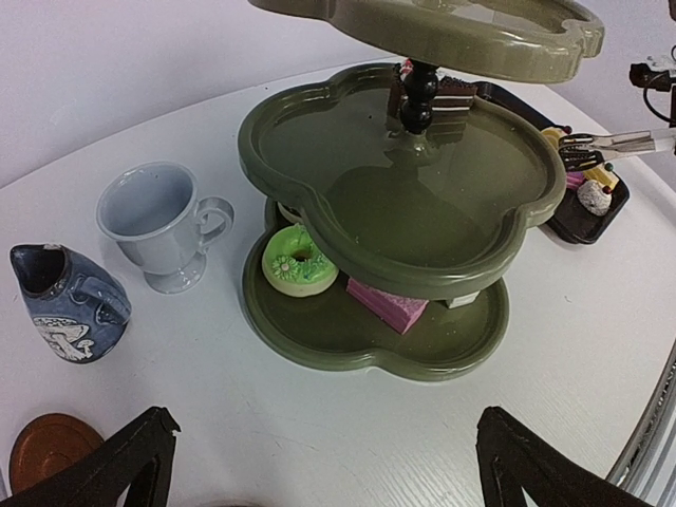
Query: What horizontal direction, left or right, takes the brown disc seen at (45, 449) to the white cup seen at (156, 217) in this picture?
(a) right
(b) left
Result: a
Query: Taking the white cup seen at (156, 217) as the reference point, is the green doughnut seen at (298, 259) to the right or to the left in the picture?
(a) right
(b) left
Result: a
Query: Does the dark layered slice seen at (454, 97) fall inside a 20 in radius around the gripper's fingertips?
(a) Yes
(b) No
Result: a
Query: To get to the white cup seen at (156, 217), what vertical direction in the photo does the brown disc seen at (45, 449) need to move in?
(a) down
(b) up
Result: b
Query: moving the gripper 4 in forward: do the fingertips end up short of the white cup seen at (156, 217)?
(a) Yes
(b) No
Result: a
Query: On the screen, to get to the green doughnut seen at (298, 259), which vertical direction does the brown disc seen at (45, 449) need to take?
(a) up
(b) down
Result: a
